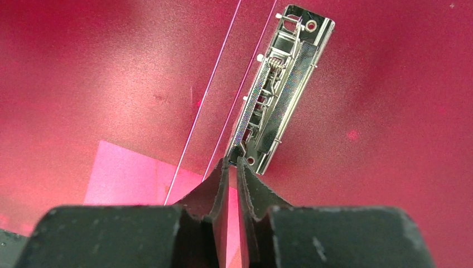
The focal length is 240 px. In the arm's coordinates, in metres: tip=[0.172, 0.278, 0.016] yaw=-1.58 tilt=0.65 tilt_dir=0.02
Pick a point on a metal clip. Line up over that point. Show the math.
Metal clip: pixel (301, 36)
Going straight down, the gripper lands at: (233, 157)
Offset right in the picture ≈ 0.038 m
Offset up in the picture ≈ 0.073 m
Picture right, in the arm's axes = (cos(yaw), sin(yaw)) = (cos(-1.58), sin(-1.58)) = (-0.009, -1.000)
Picture up, in the arm's axes = (-sin(yaw), cos(yaw)) = (1.000, -0.009)
Move = offset right × picture right + offset up × picture up = 0.038 × (-0.009, -1.000) + 0.073 × (1.000, -0.009) = (0.073, -0.039) m
Target = tip + move = (0.172, 0.278) + (0.073, -0.039) = (0.245, 0.239) m
Distance to move = √(0.073² + (-0.039)²) = 0.083 m
Lined up already (within 0.02 m)? 0.083 ≥ 0.02, so no
